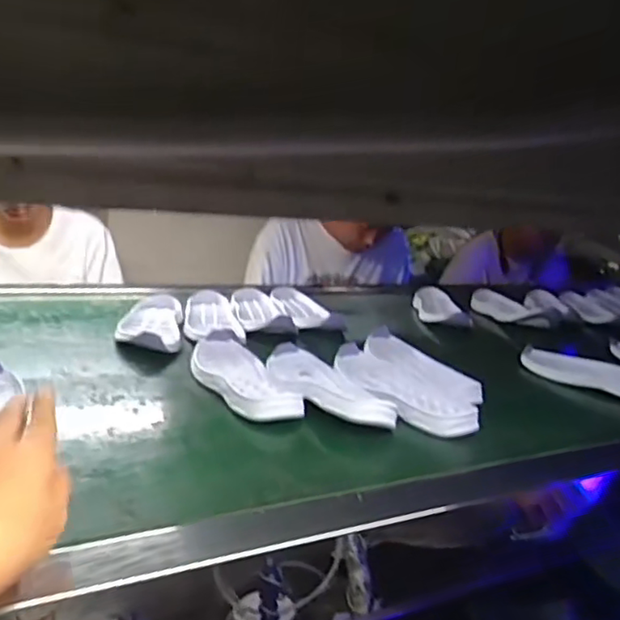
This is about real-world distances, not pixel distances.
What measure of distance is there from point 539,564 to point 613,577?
0.109m

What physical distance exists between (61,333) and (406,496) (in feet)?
1.724

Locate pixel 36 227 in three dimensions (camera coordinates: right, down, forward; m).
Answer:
(-0.644, -0.193, 1.456)

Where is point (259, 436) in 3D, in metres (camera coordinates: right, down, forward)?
(-0.049, 0.123, 0.602)

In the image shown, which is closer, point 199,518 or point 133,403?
point 199,518

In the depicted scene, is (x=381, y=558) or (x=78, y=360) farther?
(x=381, y=558)

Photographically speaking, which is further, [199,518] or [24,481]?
[199,518]

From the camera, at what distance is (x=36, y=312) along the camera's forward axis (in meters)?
0.868

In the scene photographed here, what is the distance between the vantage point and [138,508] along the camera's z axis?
0.439 meters

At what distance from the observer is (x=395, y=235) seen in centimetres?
180.0

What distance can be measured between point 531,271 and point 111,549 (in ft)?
5.915

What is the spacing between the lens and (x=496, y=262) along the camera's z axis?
2.058 metres

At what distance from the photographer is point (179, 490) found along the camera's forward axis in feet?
1.546

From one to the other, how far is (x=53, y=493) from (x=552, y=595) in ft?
2.282

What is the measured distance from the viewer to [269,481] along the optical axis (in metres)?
0.500

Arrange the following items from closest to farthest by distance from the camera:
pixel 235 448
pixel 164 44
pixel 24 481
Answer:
pixel 164 44 → pixel 24 481 → pixel 235 448

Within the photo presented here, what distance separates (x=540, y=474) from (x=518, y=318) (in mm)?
260

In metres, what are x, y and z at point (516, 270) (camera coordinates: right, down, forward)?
(0.673, -0.128, 2.015)

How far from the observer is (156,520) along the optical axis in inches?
16.64

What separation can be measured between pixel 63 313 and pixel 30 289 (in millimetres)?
181

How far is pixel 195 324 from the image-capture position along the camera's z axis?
0.859 metres

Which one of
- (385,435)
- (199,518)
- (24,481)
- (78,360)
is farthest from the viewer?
(78,360)

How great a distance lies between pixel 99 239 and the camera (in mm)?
1525
